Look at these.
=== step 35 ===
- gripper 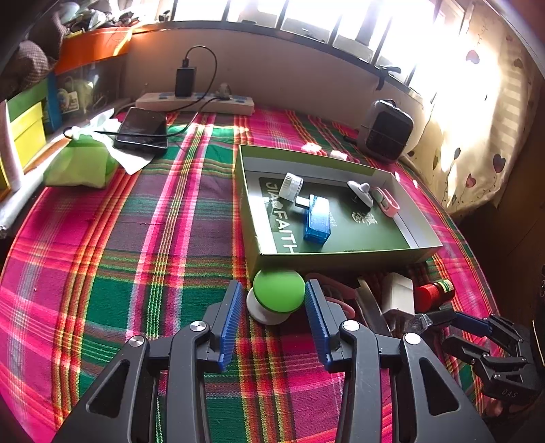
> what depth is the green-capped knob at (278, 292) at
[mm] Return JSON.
{"result_mm": 121}
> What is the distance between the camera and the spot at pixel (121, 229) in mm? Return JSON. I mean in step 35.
{"result_mm": 151}
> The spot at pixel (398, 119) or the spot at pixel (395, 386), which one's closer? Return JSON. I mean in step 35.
{"result": "spot at pixel (395, 386)"}
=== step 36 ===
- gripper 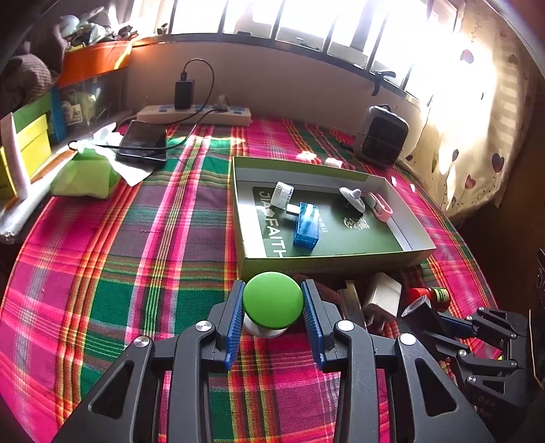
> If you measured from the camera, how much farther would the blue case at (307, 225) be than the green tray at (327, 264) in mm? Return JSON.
{"result_mm": 41}
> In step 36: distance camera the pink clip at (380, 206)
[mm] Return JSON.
{"result_mm": 267}
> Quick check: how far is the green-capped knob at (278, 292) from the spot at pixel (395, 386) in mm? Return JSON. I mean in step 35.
{"result_mm": 84}
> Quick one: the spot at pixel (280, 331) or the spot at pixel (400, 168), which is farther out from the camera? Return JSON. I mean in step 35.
{"result": "spot at pixel (400, 168)"}
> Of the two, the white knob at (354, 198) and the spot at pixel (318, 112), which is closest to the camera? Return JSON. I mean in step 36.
{"result": "white knob at (354, 198)"}
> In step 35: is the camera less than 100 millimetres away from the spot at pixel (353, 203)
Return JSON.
{"result": false}
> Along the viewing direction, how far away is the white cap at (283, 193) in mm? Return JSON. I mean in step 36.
{"result_mm": 220}
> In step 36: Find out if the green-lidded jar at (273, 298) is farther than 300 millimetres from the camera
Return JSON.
{"result": false}
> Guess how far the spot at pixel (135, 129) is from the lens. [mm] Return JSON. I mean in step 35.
{"result_mm": 218}
